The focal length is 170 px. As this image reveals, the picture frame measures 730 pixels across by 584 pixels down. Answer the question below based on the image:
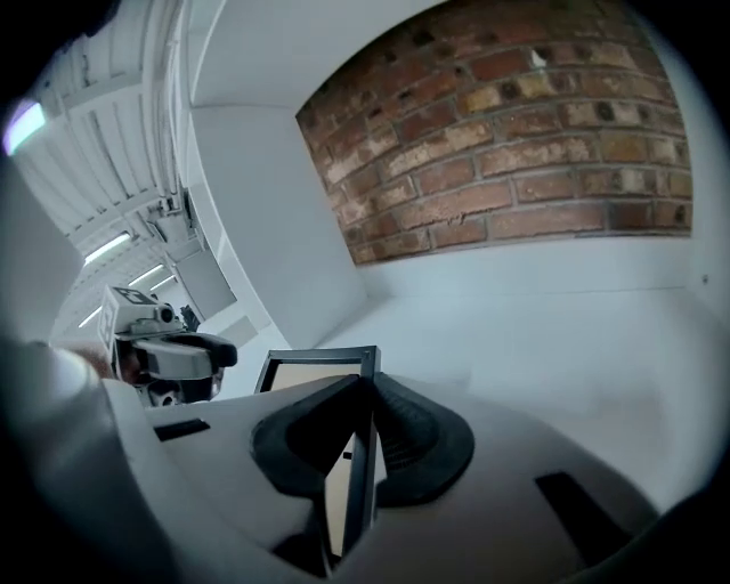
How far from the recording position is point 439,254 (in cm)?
29.5

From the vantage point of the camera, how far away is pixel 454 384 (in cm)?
16.0

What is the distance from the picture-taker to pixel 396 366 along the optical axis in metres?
0.22

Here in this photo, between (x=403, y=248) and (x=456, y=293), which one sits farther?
(x=403, y=248)

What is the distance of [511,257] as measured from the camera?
0.714 ft

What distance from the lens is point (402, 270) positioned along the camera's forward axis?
353mm

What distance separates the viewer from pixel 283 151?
0.27 metres

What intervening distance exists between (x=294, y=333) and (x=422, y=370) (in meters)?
0.22

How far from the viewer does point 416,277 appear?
1.112ft

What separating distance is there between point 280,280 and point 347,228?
27.9 cm

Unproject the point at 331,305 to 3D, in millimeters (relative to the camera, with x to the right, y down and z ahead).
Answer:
(-75, 32, 356)

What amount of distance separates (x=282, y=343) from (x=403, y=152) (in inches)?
19.78

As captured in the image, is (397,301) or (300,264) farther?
(397,301)

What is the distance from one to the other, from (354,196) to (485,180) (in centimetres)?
30.5

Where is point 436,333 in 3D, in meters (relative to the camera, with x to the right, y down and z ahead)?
(0.103, 0.065, 0.241)

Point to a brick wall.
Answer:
[514, 137]

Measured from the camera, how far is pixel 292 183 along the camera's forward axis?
0.951ft

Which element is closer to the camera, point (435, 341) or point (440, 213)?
point (435, 341)
